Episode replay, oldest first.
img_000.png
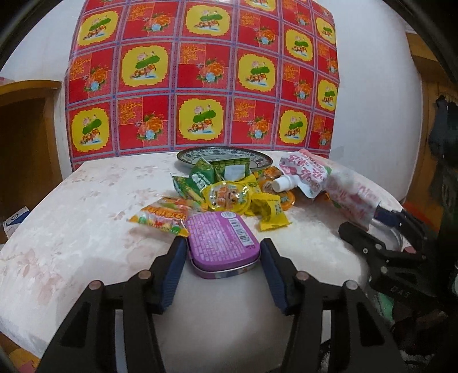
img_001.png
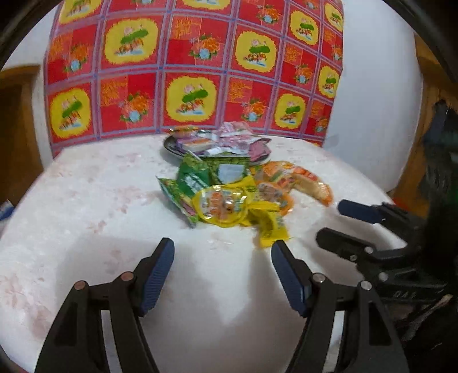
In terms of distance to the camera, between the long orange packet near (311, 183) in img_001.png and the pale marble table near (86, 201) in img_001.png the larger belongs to the long orange packet.
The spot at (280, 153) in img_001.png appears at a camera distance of 33.4 cm.
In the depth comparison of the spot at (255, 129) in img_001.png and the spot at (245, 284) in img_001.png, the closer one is the spot at (245, 284) in img_001.png.
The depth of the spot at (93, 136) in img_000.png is 34.0 cm.
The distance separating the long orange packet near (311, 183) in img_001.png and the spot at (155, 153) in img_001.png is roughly 24.1 cm.
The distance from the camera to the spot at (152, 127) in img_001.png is 35.9 cm.
